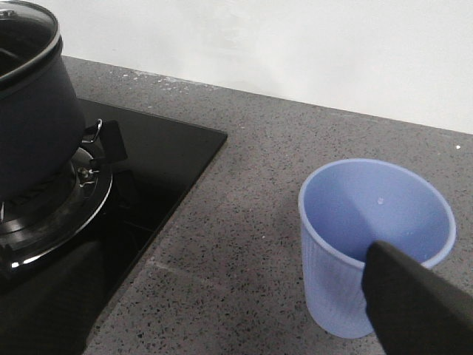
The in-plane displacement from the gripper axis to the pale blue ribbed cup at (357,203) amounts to 7.8 centimeters to the right and 3.3 centimeters down.
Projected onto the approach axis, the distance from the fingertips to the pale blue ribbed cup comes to 11.5 centimeters.
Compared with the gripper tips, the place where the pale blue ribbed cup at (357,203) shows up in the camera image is higher.
